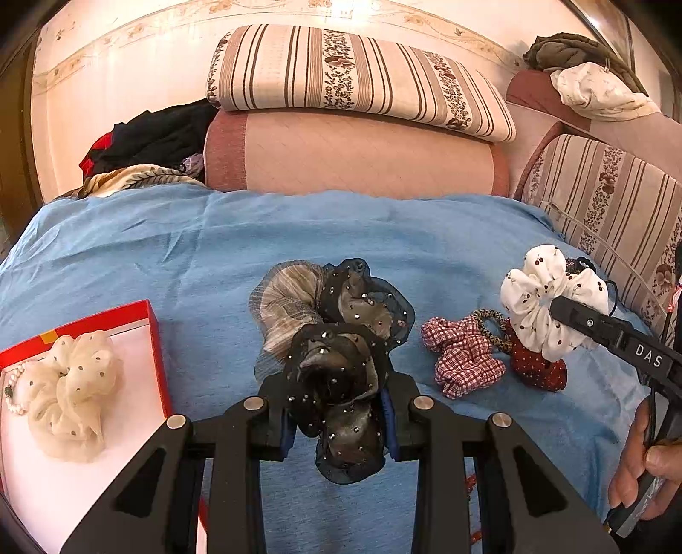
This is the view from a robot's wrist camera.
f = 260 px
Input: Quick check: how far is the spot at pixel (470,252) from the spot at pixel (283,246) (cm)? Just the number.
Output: 28
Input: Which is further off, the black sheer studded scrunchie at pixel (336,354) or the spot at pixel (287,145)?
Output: spot at pixel (287,145)
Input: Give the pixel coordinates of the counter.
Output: no counter visible
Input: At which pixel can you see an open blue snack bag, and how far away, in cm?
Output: not in this picture
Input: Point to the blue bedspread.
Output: (213,256)
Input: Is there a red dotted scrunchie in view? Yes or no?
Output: yes
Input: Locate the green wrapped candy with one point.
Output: no green wrapped candy visible
